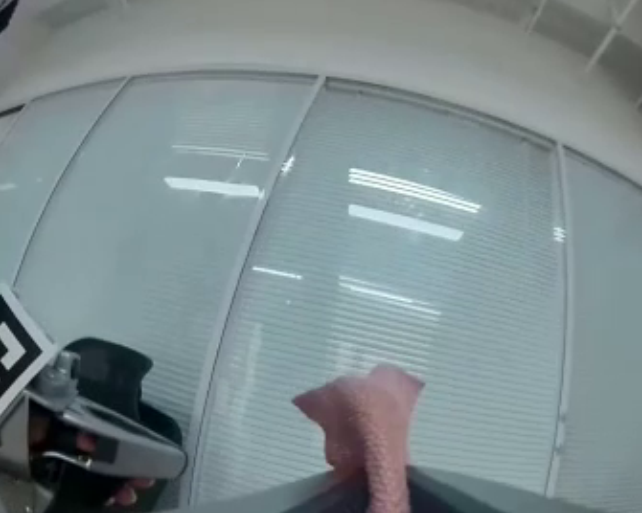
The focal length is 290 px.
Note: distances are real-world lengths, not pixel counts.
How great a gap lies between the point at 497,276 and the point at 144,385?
1.136 meters

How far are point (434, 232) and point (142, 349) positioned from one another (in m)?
0.970

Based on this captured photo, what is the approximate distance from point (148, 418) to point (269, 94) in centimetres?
122.0

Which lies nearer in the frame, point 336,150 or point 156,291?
point 156,291

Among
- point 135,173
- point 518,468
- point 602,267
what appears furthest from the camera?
point 135,173

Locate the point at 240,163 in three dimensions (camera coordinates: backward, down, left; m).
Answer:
(-1.055, -0.330, 0.286)

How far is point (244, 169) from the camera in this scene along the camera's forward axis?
1041mm

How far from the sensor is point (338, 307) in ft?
2.662

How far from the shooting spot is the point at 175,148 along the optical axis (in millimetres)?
1135

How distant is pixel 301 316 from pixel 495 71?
1433 mm

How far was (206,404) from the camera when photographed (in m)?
0.729

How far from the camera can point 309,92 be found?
118.9 centimetres

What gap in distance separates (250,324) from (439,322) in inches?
21.45

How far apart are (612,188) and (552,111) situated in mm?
447

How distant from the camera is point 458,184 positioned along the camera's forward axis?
95.5cm

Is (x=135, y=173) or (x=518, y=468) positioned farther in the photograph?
(x=135, y=173)

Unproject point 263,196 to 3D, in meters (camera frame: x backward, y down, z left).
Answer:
(-0.984, -0.198, 0.189)

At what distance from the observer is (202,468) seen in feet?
2.169

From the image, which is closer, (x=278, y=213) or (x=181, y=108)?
(x=278, y=213)

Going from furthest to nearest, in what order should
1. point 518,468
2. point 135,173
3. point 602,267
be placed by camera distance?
point 135,173 > point 602,267 > point 518,468

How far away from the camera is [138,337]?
0.835m

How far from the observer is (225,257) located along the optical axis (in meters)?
0.902

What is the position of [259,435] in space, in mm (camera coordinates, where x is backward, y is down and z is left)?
(-688, 467, 185)
